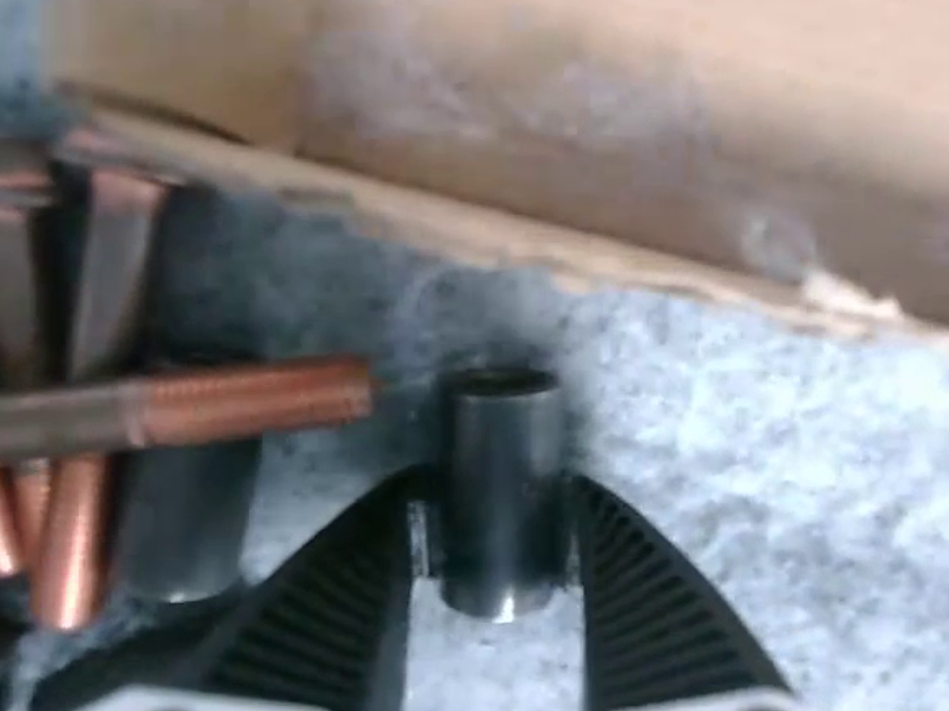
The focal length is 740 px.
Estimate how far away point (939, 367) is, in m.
0.121
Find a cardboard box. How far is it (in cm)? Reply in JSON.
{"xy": [643, 117], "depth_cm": 11.2}
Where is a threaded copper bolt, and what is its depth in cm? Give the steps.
Location: (202, 403)
Endpoints: (174, 372), (182, 445)
Span in the image = sqrt((182 - 174)**2 + (445 - 372)**2) = 73 px
Real span ~ 1.0 cm
Distance = focal length * real span / span in the image = 740 * 1.0 / 73 = 10.1 cm
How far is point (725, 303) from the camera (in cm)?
11.9
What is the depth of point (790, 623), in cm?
12.8
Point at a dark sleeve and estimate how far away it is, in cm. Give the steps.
Location: (499, 480)
Endpoints: (495, 369), (504, 621)
Span in the image = sqrt((504 - 495)**2 + (621 - 369)**2) = 252 px
Real span ~ 3.8 cm
Distance = focal length * real span / span in the image = 740 * 3.8 / 252 = 11.2 cm
